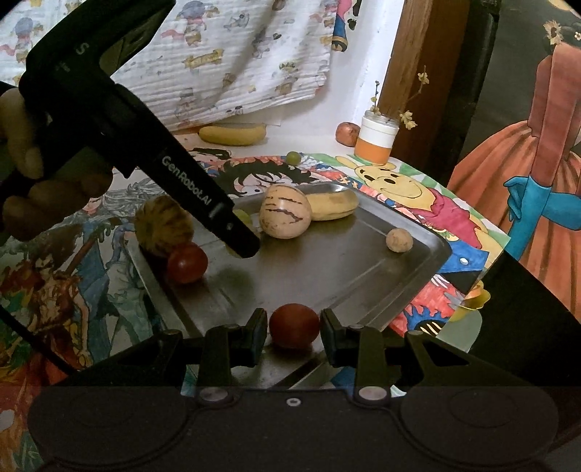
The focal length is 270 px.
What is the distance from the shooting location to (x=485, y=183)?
0.588 metres

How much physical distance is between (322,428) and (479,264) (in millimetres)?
306

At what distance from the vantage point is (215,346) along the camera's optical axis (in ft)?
0.261

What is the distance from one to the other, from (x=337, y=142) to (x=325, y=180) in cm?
26.8

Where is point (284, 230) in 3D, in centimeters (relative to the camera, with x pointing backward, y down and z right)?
(-24.2, -1.8, -0.8)

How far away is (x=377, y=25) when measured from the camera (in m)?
0.483

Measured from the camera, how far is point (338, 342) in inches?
3.96

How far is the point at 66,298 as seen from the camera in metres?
0.152

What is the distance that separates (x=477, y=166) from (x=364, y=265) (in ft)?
1.996

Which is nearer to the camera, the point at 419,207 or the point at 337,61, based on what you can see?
the point at 419,207

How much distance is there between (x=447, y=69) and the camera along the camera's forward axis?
0.519 meters

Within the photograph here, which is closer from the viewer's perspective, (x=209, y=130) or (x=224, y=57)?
(x=224, y=57)

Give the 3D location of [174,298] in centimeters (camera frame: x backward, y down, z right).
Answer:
(-17.9, 3.4, -8.5)

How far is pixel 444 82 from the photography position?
0.547m

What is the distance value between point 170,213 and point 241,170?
212mm

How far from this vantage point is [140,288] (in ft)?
0.601

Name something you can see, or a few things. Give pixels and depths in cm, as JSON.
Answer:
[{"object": "tomato", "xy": [294, 325], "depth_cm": 13.9}, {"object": "brown striped fruit", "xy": [163, 225], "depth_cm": 18.6}]

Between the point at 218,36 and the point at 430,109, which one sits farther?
the point at 430,109
